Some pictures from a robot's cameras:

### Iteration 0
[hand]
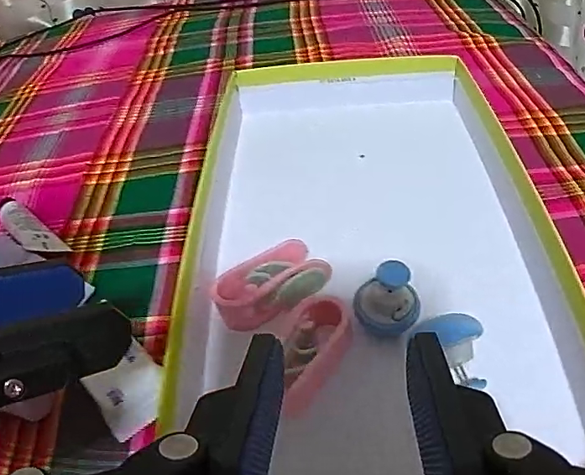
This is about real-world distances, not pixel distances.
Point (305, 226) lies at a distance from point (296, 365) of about 4 inches.

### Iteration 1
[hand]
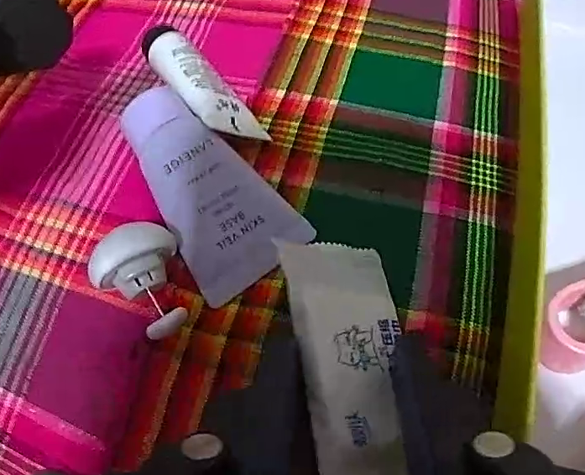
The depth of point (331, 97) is 7 inches.
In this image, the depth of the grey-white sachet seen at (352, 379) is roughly 5 inches.
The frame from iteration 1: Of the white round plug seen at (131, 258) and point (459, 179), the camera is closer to the white round plug seen at (131, 258).
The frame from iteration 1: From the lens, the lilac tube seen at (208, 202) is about 6 inches away.
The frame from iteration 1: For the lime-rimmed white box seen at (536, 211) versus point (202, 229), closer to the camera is the lime-rimmed white box seen at (536, 211).
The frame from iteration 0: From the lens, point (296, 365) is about 7 inches away.
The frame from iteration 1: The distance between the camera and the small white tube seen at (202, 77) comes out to 7 inches.
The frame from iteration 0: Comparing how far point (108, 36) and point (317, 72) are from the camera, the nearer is point (317, 72).
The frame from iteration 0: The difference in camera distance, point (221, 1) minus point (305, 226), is 11 inches.
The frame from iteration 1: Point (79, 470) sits 5 inches from the camera.
